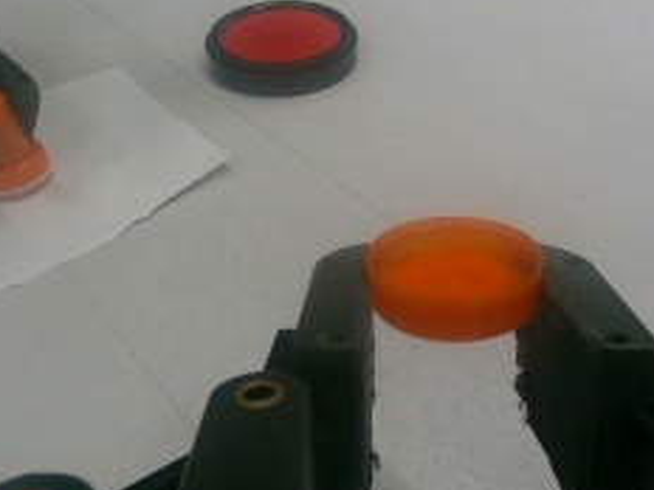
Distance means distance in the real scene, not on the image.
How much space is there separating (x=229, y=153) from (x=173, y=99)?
0.164 feet

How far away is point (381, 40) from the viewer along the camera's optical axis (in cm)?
30.3

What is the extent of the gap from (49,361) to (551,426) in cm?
14.5

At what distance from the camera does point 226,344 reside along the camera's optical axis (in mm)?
177

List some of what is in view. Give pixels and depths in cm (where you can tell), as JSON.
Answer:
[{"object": "shallow orange cap", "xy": [455, 274]}, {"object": "disc", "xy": [280, 43], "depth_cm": 28.1}]

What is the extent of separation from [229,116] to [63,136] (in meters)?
0.07

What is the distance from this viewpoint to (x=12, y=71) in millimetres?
228

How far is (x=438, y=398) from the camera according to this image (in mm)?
159

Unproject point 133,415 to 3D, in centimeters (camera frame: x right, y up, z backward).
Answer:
(-4.9, -4.4, -16.3)

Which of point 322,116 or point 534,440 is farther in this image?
point 322,116

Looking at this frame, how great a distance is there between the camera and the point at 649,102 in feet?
0.83

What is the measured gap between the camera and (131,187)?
231mm

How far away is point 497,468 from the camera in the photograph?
14.4 cm

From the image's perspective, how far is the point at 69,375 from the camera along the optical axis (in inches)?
6.86

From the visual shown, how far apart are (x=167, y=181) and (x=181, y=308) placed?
0.06m

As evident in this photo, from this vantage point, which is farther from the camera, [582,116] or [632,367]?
[582,116]

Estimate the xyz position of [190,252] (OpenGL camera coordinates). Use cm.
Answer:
(-4.4, -0.2, -20.6)
